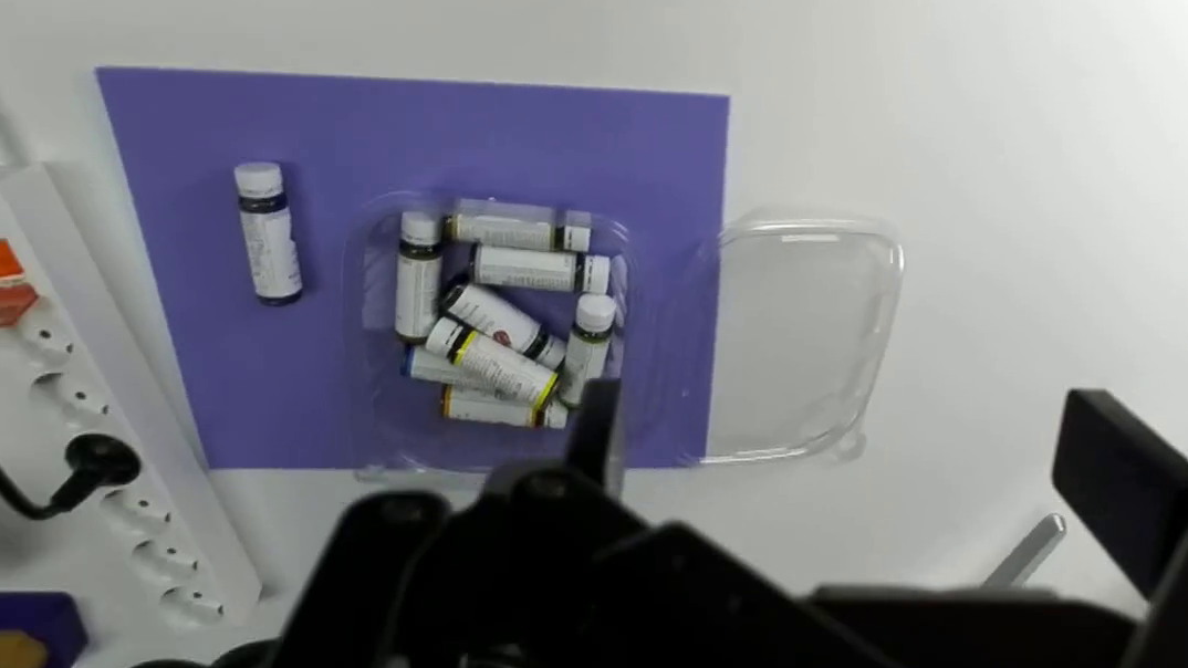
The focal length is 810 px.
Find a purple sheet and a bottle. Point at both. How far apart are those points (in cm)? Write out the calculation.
Purple sheet: pixel (613, 152), depth ≈ 46.0 cm
Bottle: pixel (273, 262), depth ≈ 44.8 cm
Difference in the image plane ≈ 19.7 cm
Depth difference = 46.0 - 44.8 = 1.2 cm
Total distance = sqrt(difference in the image plane^2 + depth difference^2) = sqrt(19.7^2 + 1.2^2) = 19.7 cm
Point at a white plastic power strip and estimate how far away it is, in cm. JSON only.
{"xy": [66, 378], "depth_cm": 46.7}
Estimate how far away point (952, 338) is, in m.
0.55
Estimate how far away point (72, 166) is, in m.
0.43
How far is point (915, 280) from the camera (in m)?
0.52
